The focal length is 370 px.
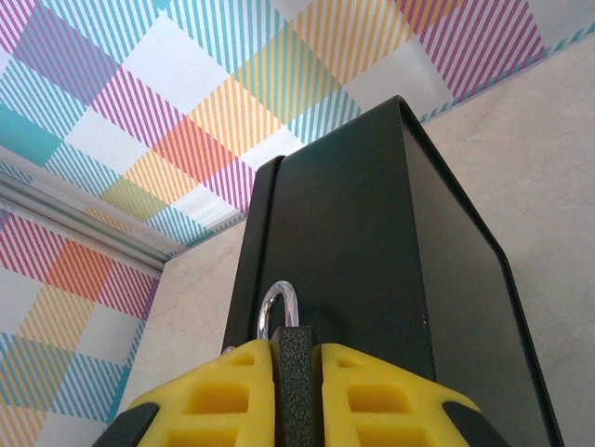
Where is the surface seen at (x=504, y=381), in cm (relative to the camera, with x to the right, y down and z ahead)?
(9.0, 6.7, 15.5)

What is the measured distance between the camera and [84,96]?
445 mm

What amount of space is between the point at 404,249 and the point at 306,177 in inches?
2.72

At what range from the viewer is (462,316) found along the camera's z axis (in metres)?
0.132

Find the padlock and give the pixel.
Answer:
(268, 314)

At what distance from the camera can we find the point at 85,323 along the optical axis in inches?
24.13

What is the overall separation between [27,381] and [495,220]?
2.107 ft

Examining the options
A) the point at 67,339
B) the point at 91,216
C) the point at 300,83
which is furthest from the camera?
the point at 91,216

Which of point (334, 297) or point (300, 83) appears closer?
point (334, 297)

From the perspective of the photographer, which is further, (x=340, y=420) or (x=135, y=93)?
(x=135, y=93)

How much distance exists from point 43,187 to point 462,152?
630 millimetres

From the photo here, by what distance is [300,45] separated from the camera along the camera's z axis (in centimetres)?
36.6

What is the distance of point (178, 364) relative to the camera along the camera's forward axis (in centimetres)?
49.5

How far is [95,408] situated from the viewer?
580 millimetres

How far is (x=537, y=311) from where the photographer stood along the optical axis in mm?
236

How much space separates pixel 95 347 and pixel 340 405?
67.0cm

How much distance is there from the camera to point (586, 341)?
0.695 ft

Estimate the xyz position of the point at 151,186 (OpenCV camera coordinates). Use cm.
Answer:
(-22.2, -5.9, 57.0)
